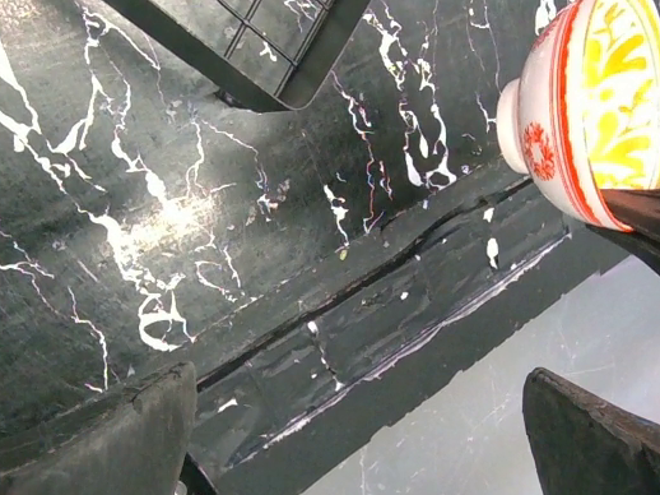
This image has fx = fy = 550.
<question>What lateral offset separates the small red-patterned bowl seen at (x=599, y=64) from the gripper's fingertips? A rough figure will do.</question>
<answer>11 cm to the right</answer>
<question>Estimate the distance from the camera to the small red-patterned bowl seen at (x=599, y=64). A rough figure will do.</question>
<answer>25 cm</answer>
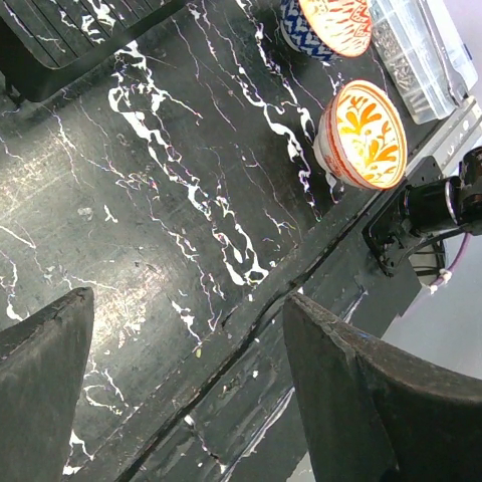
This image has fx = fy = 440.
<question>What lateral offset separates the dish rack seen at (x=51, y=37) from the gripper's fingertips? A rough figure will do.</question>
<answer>11 cm to the left</answer>
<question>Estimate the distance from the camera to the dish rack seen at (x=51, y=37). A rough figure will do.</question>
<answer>34 cm</answer>
